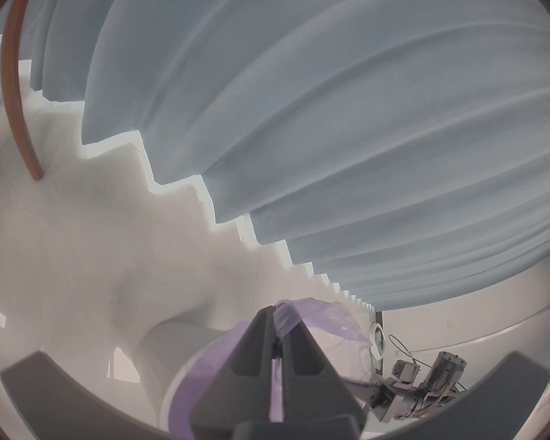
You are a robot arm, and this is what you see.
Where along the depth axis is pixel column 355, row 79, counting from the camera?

about 21.3 centimeters

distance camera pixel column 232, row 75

about 18.4 centimeters

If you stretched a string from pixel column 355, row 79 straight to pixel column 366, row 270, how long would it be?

about 79.1 centimeters

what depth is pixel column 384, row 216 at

about 47.0 centimeters

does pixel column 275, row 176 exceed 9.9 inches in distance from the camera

yes

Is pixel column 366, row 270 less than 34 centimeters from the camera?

no

